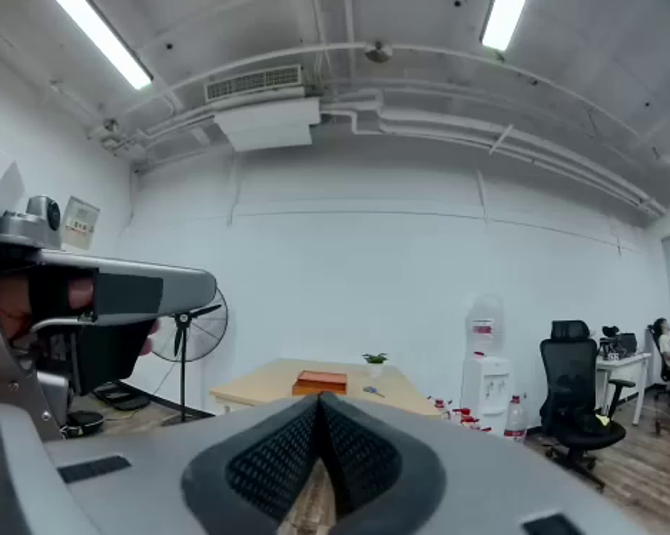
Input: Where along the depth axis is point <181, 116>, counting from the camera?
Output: I'd say 1737 millimeters.
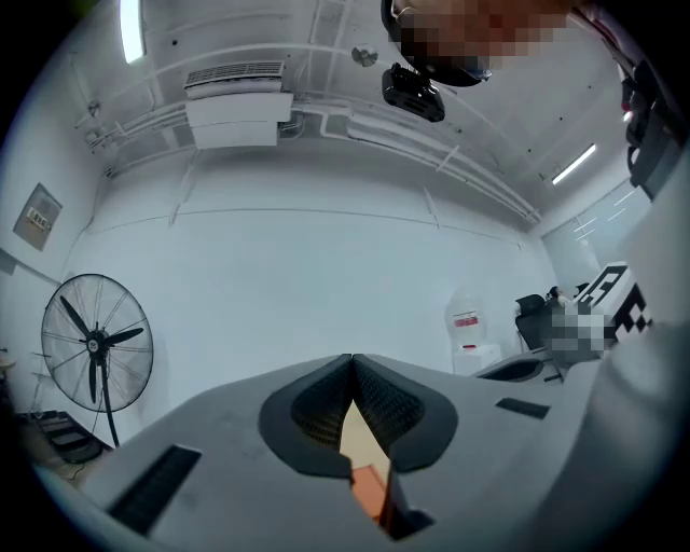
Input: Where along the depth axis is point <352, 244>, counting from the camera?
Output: I'd say 1251 millimeters.
